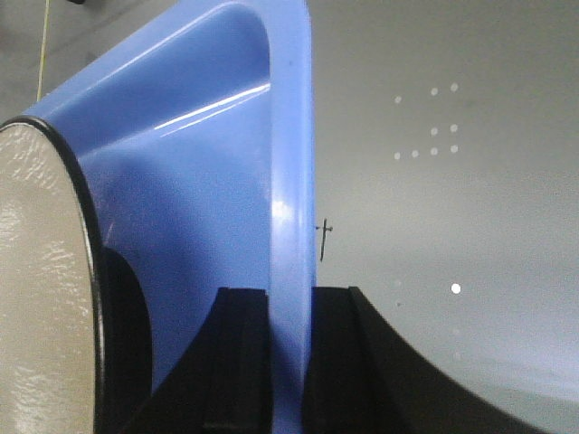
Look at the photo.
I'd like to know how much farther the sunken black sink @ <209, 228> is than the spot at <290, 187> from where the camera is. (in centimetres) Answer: No sunken black sink visible.
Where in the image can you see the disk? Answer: <41, 297>
